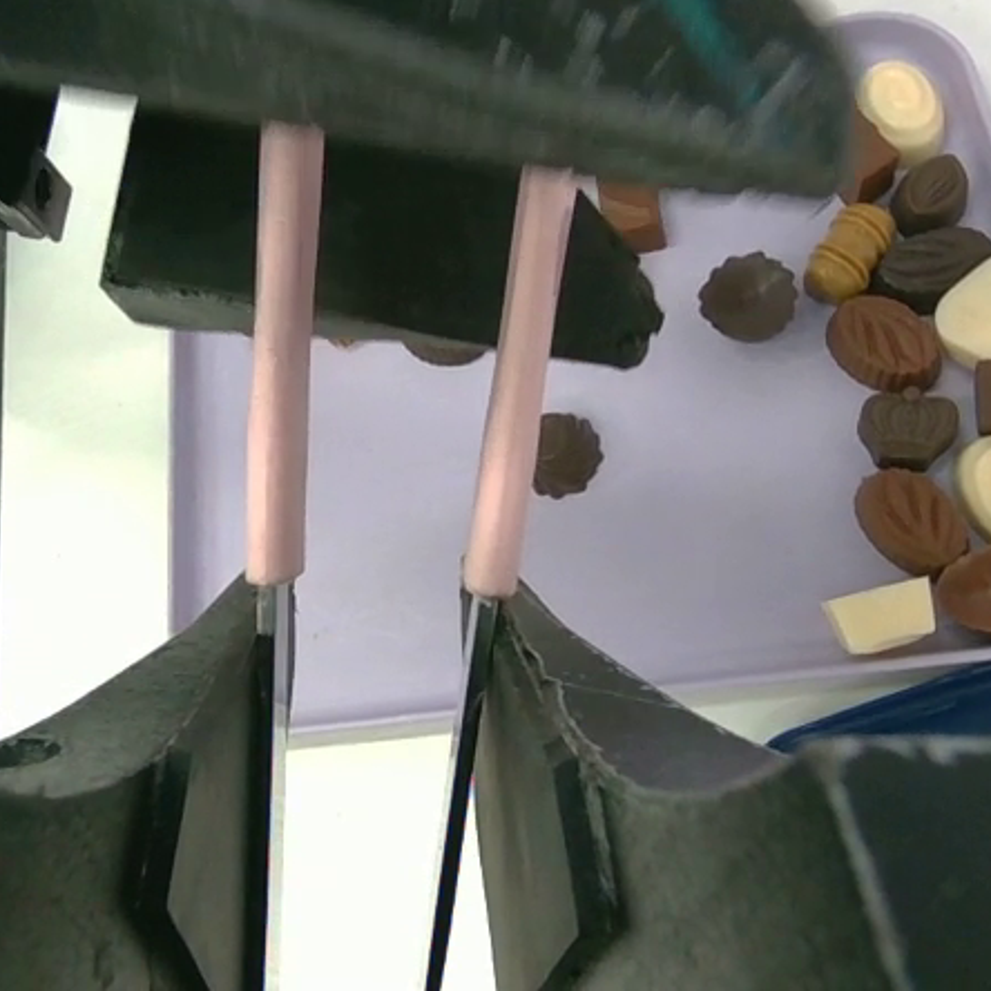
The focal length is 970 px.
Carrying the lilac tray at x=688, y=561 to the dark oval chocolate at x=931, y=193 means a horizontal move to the right in the frame.
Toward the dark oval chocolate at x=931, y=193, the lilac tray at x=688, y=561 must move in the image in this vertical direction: up.
